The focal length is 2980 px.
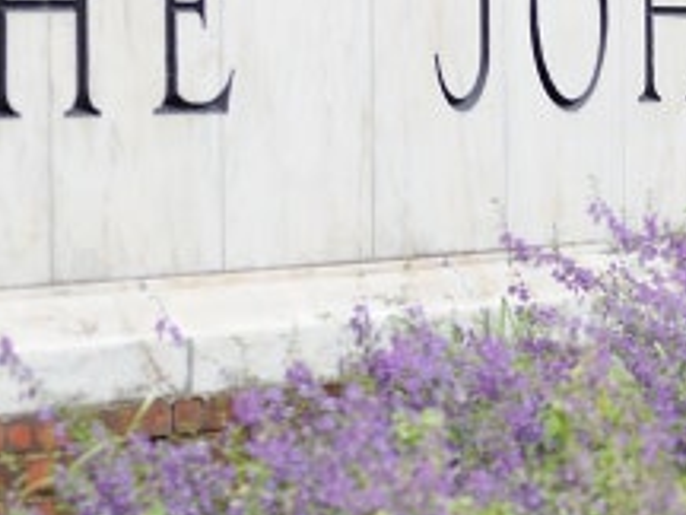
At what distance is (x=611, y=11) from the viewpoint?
22.4ft

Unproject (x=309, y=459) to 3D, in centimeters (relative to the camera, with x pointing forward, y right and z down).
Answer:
(500, -6, 34)

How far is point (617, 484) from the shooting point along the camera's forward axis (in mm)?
4657

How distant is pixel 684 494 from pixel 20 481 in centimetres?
128

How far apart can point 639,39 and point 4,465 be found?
2.21m

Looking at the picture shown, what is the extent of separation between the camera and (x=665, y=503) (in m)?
4.53

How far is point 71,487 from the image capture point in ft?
16.8

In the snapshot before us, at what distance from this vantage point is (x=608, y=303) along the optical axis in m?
6.05

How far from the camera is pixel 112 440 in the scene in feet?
17.2

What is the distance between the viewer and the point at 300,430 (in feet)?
18.7

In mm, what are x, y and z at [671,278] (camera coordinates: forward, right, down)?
(6083, 672, 43)

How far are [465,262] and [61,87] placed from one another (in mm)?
1156

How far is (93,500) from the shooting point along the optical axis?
495cm

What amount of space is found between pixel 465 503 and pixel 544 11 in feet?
7.32

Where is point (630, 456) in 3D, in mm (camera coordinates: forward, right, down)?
(4928, 475, 329)

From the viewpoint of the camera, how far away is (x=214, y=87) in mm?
5961

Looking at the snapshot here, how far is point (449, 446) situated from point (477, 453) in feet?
0.31
